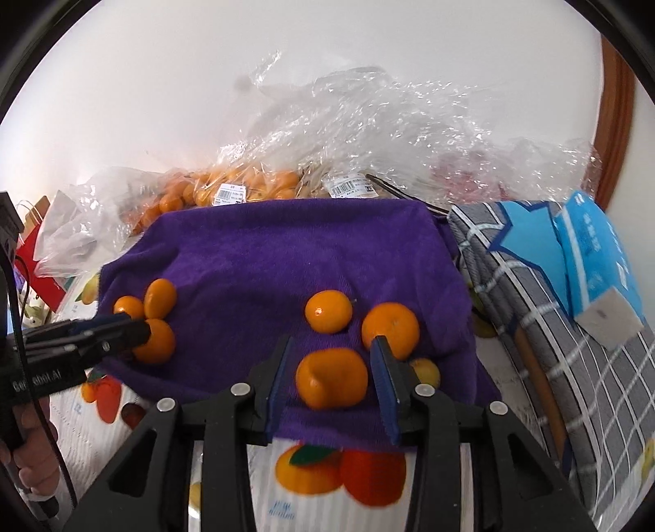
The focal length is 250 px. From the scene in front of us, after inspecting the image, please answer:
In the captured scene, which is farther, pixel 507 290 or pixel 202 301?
pixel 202 301

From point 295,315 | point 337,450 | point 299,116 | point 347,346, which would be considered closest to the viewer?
point 337,450

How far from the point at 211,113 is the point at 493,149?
1.423 feet

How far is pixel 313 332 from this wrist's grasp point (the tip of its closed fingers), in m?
0.062

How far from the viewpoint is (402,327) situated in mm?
156

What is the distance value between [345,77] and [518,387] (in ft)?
1.293

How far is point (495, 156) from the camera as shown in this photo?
0.269 meters

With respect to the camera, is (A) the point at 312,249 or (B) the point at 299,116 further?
(B) the point at 299,116

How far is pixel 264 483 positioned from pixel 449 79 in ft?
1.575

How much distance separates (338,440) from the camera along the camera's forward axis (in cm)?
12.5

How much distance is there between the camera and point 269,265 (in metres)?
0.240

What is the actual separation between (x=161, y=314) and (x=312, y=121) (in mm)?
298

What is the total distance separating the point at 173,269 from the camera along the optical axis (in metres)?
0.250

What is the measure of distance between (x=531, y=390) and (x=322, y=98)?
394 mm

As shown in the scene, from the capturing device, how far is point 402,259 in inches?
8.94

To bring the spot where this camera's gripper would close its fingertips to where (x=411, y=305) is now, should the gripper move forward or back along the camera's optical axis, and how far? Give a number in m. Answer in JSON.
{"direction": "forward", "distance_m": 0.066}

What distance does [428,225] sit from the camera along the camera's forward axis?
0.705 ft

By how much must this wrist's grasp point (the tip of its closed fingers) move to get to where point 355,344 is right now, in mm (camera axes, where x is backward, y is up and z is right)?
(-48, -11, 16)

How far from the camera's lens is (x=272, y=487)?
11.8 centimetres

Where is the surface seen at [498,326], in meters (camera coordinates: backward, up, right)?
(-0.170, -0.039, 0.135)

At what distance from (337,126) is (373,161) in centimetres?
7.4

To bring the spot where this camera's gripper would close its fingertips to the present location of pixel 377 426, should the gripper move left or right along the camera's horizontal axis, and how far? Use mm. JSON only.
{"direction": "right", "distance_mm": 23}

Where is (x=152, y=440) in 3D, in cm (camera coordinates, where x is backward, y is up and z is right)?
(-4.9, -4.9, -5.4)

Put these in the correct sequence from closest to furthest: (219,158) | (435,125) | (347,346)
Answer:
(347,346), (435,125), (219,158)

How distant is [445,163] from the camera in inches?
11.14

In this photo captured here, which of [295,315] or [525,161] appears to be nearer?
[295,315]

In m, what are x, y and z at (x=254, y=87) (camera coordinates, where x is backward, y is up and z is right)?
(-0.280, 0.282, -0.115)
